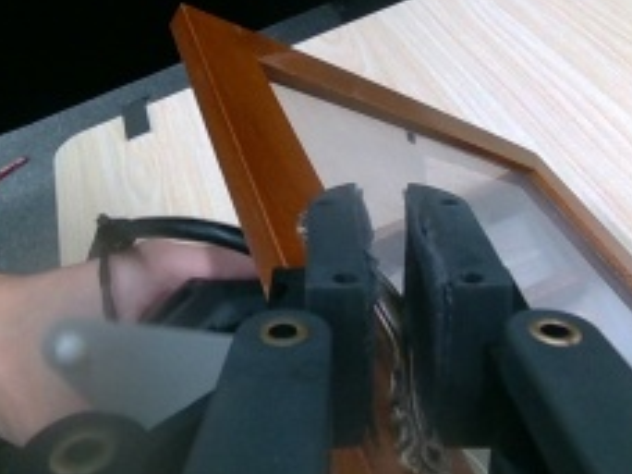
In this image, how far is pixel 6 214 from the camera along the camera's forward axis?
1.56 m

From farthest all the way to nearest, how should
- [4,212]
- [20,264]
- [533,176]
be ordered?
[4,212]
[20,264]
[533,176]

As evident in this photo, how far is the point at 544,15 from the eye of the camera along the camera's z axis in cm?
45.6

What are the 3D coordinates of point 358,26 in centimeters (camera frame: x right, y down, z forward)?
(3.7, -18.0, 50.4)

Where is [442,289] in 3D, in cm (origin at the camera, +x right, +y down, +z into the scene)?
(1.7, 0.7, 7.9)

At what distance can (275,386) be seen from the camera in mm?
64

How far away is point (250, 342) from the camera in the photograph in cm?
7.0

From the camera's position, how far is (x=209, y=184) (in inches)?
16.88

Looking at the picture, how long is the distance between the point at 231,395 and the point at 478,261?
0.04 m

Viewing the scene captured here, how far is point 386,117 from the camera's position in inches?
9.32

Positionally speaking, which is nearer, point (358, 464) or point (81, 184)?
point (358, 464)

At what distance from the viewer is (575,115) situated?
1.266ft

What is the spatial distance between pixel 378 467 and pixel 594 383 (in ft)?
0.12

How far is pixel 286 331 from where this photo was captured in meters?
0.07

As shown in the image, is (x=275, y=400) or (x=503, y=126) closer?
(x=275, y=400)

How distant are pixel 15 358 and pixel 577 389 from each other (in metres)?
0.18

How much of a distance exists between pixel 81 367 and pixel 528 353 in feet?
0.26

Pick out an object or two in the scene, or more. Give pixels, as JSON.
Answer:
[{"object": "small brass clasp", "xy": [395, 328]}]
